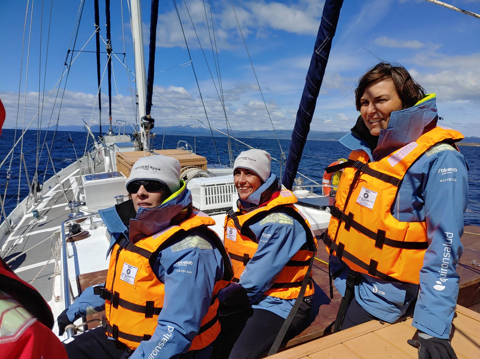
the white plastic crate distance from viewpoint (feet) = 9.1
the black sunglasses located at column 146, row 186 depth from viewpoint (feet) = 4.0
